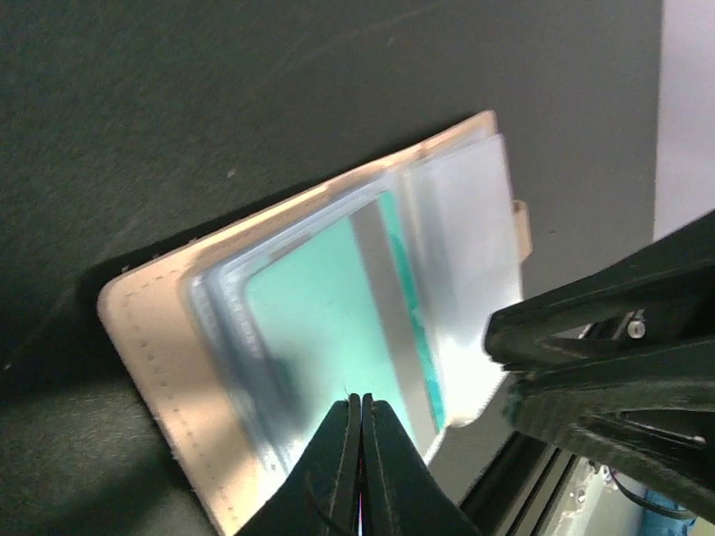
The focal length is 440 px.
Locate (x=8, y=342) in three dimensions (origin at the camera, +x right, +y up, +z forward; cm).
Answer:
(-5.3, -1.1, 6.6)

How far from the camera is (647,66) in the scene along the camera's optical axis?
0.449 m

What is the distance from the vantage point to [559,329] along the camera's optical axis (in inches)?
4.88

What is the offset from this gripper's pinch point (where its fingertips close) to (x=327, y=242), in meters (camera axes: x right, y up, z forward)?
(-0.008, 0.040, 0.011)

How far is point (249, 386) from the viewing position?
93 millimetres

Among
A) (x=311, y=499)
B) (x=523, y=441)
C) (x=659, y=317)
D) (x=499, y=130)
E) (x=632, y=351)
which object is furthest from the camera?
(x=523, y=441)

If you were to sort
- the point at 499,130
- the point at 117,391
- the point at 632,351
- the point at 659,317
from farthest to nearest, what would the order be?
the point at 499,130 > the point at 659,317 > the point at 632,351 > the point at 117,391

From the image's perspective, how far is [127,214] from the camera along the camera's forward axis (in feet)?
0.255

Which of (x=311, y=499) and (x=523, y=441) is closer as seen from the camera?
(x=311, y=499)

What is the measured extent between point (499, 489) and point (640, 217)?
1.264ft

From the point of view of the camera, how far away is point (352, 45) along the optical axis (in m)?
0.118

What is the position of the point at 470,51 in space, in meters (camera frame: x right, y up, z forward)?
(0.043, 0.084, 0.166)

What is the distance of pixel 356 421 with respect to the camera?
0.262 feet

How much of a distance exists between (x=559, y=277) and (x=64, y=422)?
264 millimetres

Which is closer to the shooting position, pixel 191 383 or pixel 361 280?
pixel 191 383

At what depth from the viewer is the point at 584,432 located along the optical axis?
0.347 ft

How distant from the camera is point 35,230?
67 mm

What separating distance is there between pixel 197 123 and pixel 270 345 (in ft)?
0.157

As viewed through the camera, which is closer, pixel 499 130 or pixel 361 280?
pixel 361 280

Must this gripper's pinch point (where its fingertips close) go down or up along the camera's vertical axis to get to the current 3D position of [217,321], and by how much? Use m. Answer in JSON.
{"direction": "up", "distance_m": 0.023}

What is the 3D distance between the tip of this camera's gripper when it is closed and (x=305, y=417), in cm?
1.6

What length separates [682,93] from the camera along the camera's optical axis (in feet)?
1.776

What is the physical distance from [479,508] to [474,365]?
4.03 inches

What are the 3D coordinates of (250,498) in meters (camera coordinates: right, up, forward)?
(-0.024, -0.051, 0.098)

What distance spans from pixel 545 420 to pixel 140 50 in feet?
0.381

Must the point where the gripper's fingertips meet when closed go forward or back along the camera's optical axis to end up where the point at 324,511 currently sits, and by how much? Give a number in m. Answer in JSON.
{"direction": "back", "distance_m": 0.043}

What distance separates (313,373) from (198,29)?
0.077 m
